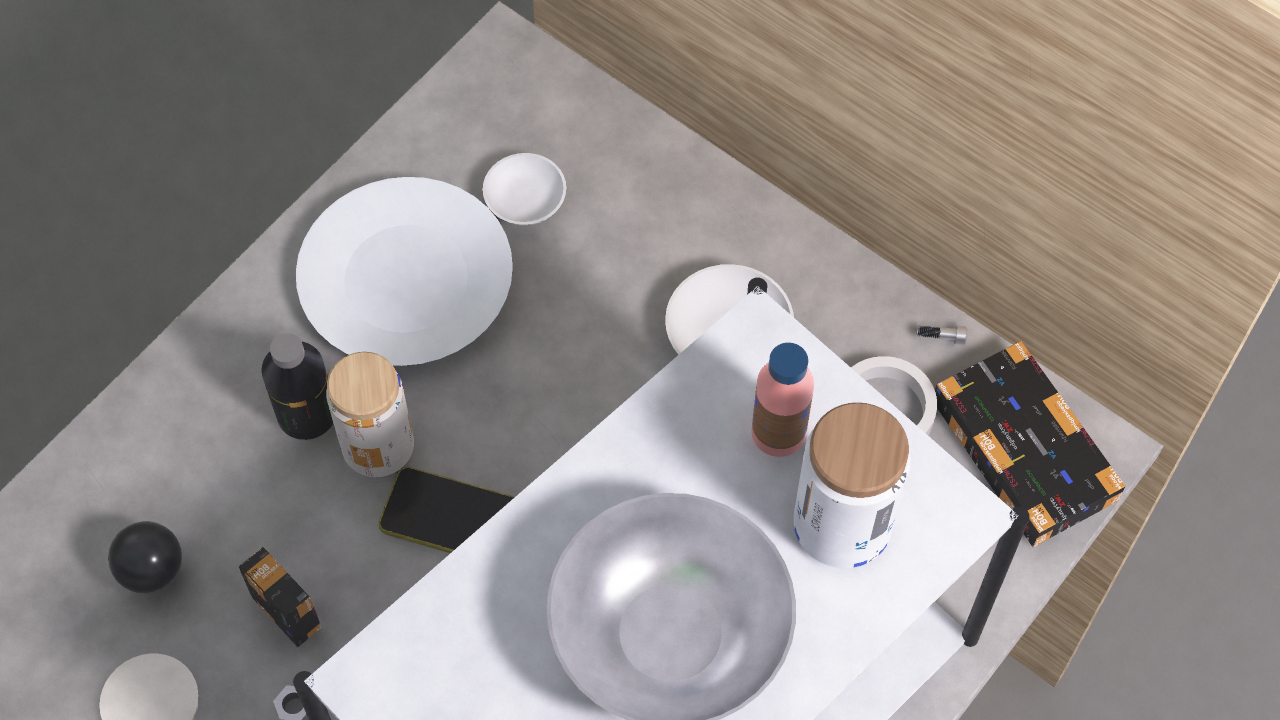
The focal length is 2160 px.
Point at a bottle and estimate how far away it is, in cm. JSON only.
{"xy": [783, 401], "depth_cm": 167.7}
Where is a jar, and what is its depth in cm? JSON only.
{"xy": [370, 414], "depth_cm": 194.9}
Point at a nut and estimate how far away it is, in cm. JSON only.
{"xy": [282, 702], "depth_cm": 195.2}
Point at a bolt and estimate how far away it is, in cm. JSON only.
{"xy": [944, 333], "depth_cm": 212.6}
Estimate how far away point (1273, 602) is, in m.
2.934
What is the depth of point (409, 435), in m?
2.044
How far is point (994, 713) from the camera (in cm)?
286.3
